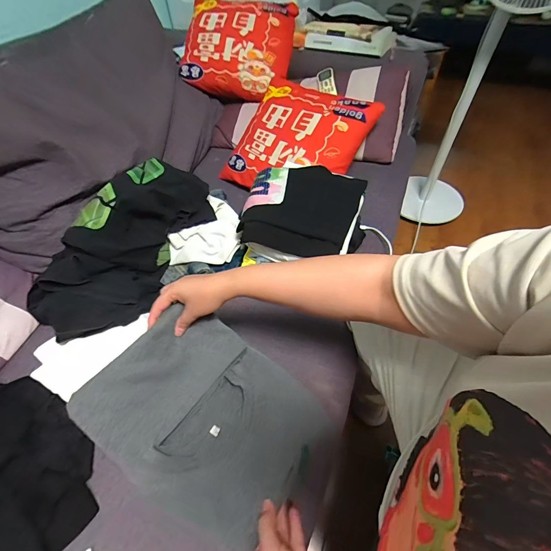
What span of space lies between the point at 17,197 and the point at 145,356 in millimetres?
461

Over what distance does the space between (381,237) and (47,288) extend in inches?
29.82

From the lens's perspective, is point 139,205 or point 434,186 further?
point 434,186

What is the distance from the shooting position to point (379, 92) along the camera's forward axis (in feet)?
3.154

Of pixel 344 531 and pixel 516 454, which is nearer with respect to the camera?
pixel 516 454

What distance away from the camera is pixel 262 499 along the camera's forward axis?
1.317 ft

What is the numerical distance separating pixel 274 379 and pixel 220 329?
12.4 cm

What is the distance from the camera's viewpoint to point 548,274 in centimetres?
23.5

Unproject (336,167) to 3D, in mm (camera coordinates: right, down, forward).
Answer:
(162, -289, 834)

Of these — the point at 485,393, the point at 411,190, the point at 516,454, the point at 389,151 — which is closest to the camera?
the point at 516,454

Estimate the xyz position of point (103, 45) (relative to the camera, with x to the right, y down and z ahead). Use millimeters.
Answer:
(-455, -608, 824)

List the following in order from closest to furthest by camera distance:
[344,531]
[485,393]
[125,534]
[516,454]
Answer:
[516,454]
[485,393]
[125,534]
[344,531]

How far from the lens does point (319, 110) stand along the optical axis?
0.824 m

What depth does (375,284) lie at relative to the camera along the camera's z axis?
395mm

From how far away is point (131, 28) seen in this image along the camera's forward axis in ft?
2.864

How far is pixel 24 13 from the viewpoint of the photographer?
4.483 feet

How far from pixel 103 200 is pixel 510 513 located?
0.734 m

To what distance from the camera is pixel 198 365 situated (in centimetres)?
52.6

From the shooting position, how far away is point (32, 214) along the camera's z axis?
65.9 cm

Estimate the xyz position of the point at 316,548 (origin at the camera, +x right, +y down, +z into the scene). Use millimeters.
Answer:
(83, 556, 636)

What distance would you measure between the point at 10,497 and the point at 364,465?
708 mm

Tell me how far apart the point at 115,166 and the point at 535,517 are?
89.8 centimetres
